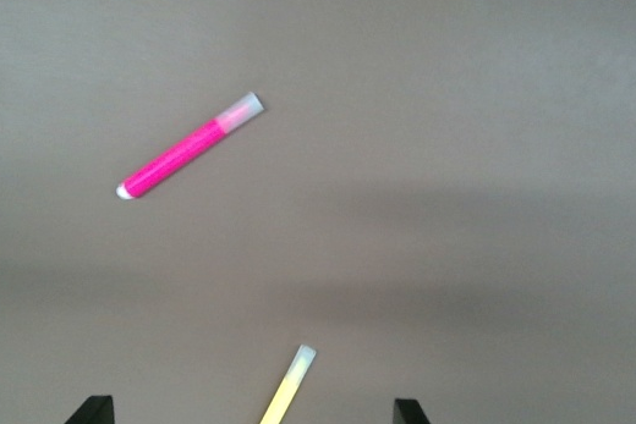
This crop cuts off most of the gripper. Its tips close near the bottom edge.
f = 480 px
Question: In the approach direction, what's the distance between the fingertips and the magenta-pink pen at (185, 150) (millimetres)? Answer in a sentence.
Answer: Counting only the direction the gripper points, the magenta-pink pen at (185, 150) is ahead of the jaw tips by 227 millimetres.

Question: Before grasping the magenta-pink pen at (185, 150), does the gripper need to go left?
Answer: Yes.

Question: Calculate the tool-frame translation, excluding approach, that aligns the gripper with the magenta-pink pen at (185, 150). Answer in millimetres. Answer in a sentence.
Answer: In the gripper's own frame, pointing the fingers straight at the magenta-pink pen at (185, 150) calls for a shift of 71 millimetres left and 103 millimetres up.

